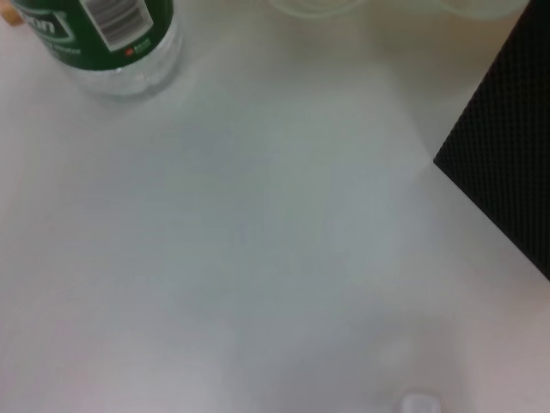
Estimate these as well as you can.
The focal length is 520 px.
**Looking at this photo, would you say the spot at pixel (418, 275) is nearer to the camera than the spot at pixel (345, 55)?**
Yes

**distance camera the spot at pixel (254, 384)
Give it in centimetres.**
21

**From this vantage point, how far off is the spot at pixel (32, 218), in centimetres?**
23

**Quick one: depth of the spot at pixel (527, 259), in centimetres?**
22

